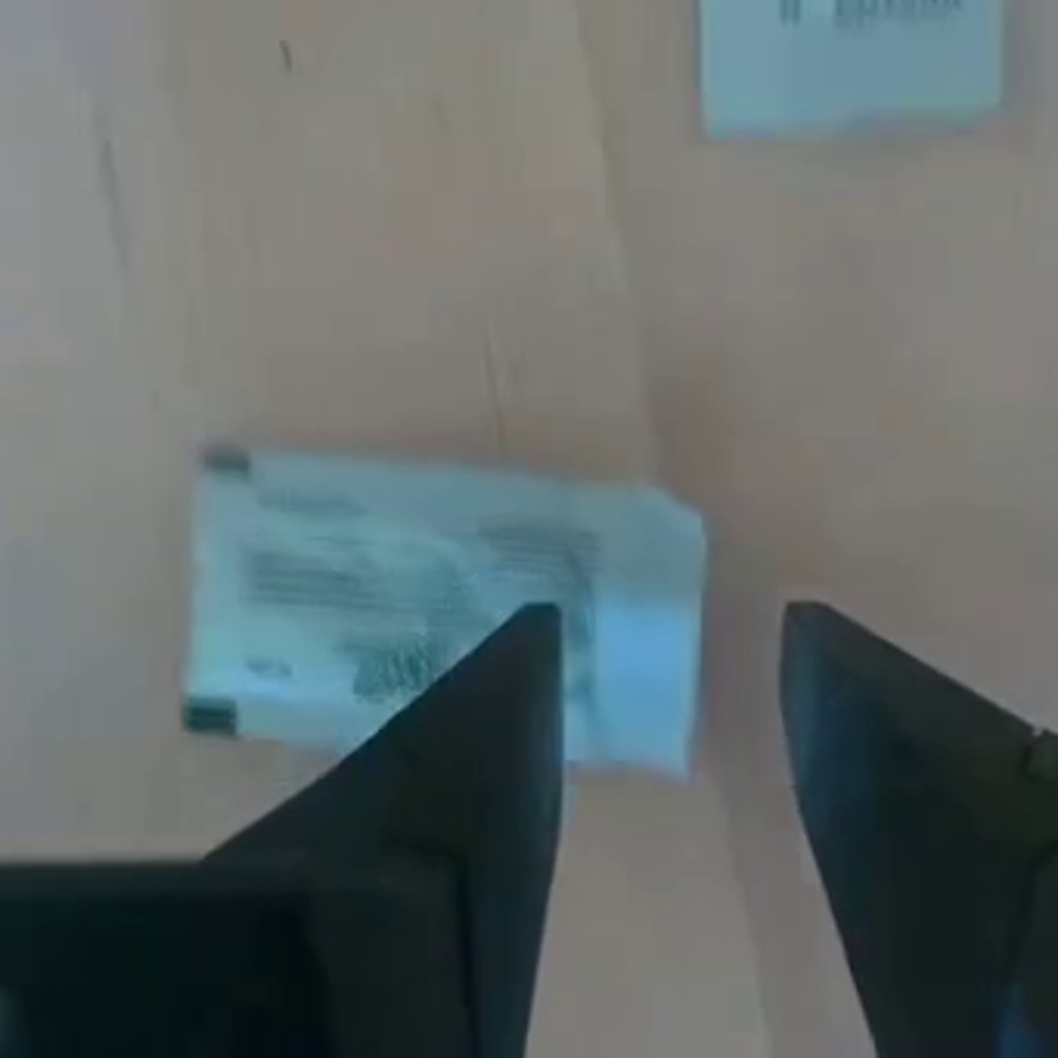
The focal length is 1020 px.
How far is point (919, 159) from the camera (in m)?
0.117
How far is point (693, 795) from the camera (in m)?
0.124
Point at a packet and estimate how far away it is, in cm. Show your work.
Pixel: (407, 600)
Endpoints: (192, 591), (699, 629)
Apparent size = √((699 - 192)² + (629 - 591)²) = 508 px
Real size ≈ 6.1 cm
Depth = focal length · real size / apparent size = 1020 · 6.1 / 508 = 12.2 cm
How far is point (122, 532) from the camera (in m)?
0.123
